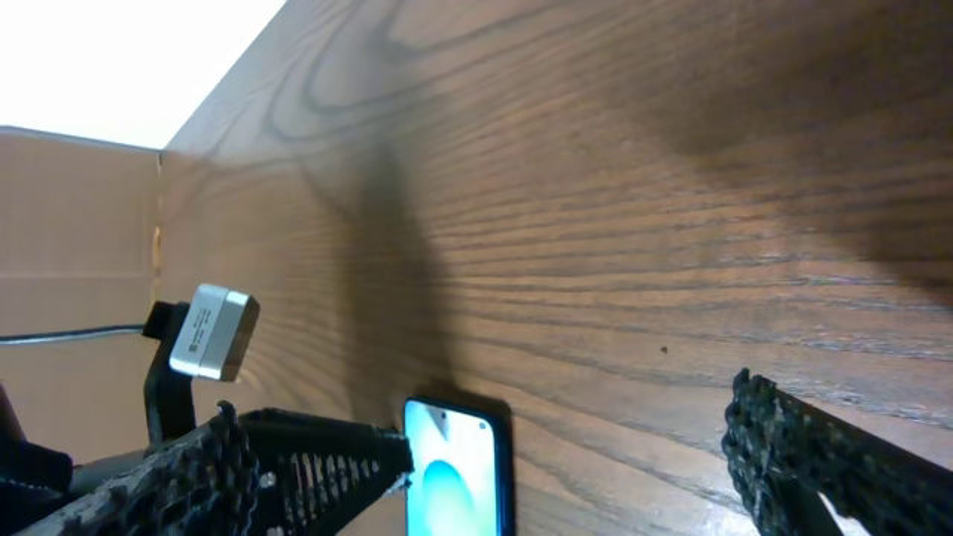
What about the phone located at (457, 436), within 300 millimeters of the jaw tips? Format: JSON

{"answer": true}

